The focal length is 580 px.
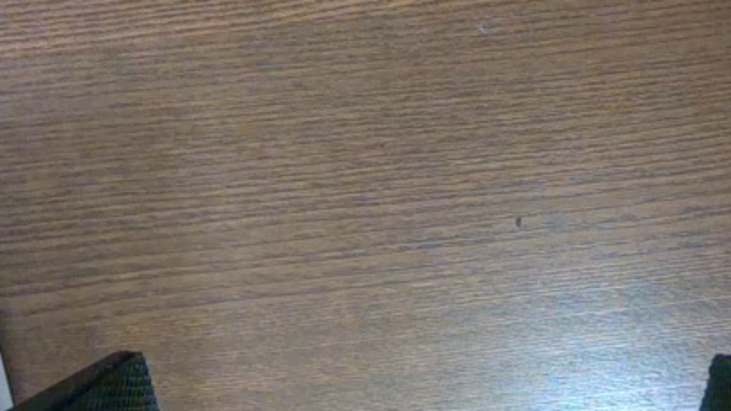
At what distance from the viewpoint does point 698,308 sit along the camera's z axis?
223 mm

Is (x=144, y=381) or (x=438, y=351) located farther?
(x=438, y=351)

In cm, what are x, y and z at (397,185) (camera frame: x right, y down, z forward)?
(1.3, -0.8, 22.4)

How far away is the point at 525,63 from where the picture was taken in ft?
0.698

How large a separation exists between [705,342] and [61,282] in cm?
25.8

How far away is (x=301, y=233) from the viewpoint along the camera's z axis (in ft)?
0.752

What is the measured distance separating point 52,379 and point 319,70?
0.534ft

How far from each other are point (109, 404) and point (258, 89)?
0.151 meters

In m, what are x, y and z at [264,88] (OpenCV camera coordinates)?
(-0.038, -0.045, 0.221)

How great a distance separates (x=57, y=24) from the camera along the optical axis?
223 millimetres

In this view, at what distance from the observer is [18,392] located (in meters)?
0.247

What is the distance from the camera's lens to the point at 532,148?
0.218 metres

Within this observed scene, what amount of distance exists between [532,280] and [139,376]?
6.45 inches

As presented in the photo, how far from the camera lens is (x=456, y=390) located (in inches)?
9.26

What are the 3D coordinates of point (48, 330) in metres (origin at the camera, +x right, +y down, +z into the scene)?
(-0.124, 0.048, 0.242)

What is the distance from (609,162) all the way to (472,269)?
2.67 inches

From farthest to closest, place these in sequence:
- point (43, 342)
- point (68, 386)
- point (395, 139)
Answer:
1. point (43, 342)
2. point (395, 139)
3. point (68, 386)

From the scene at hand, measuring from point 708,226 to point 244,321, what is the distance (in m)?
0.188

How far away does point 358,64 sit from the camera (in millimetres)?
217

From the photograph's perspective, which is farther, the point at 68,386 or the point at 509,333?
the point at 509,333

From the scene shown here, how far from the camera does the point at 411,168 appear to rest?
0.222 meters

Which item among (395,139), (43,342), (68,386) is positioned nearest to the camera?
(68,386)

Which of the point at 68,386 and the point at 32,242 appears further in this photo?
the point at 32,242
